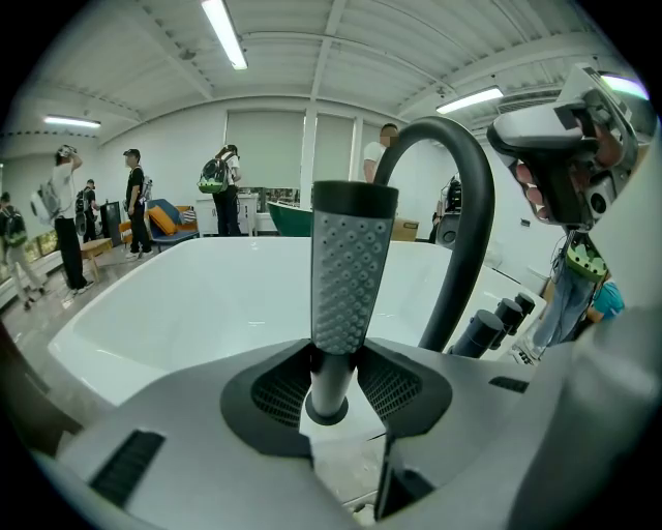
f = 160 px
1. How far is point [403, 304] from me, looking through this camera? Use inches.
34.6 in
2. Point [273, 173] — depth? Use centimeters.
260.8 cm
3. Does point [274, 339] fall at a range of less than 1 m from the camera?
yes
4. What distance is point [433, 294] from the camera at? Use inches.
30.9 in
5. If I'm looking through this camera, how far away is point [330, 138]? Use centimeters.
249.5 cm
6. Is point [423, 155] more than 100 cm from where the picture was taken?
yes
